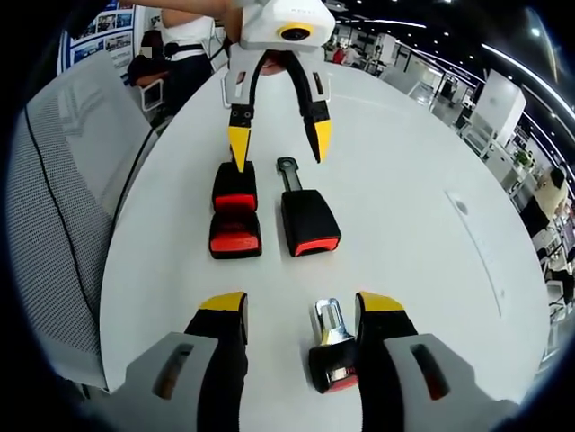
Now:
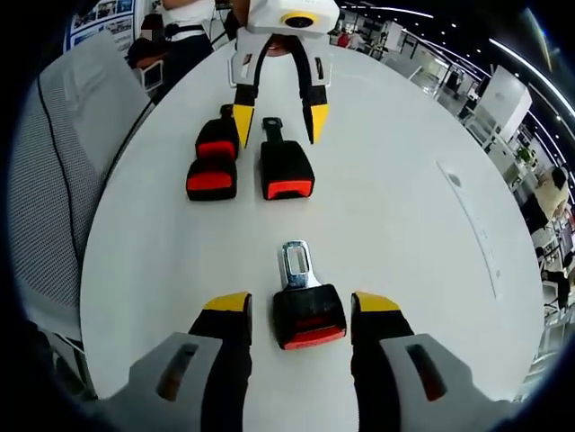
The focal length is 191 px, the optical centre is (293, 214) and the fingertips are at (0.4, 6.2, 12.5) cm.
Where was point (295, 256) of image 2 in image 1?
[326, 312]
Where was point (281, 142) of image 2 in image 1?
[302, 192]
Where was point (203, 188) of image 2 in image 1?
[229, 249]
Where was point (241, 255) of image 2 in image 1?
[274, 315]
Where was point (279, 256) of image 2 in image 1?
[312, 315]
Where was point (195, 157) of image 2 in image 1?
[213, 211]
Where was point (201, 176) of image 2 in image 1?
[225, 237]
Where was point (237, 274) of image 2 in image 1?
[272, 333]
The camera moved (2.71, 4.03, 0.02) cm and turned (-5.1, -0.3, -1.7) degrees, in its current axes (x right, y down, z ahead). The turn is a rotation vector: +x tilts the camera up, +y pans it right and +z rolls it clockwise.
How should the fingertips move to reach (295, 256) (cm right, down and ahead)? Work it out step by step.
Match in image 1: (326, 312)
Lens distortion: too large to triangulate
Depth: about 16.4 cm
Right of the camera = (x - centre x) * depth / focal length = (295 - 293) * 16.4 / 191 = 0.2 cm
Down from the camera = (y - centre y) * depth / focal length = (256 - 214) * 16.4 / 191 = 3.6 cm
Offset = (right, down, depth) - fingertips = (0.2, 3.6, 16.4) - (0.4, 6.2, 12.5) = (-0.2, -2.6, 3.9) cm
Between the fingers? no
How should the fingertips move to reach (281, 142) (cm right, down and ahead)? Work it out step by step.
Match in image 1: (302, 192)
Lens distortion: too large to triangulate
Depth: about 21.0 cm
Right of the camera: about -1.4 cm
Down from the camera: about -8.3 cm
Offset = (right, down, depth) - fingertips = (-1.4, -8.3, 21.0) - (0.4, 6.2, 12.5) = (-1.8, -14.5, 8.5) cm
Between the fingers? no
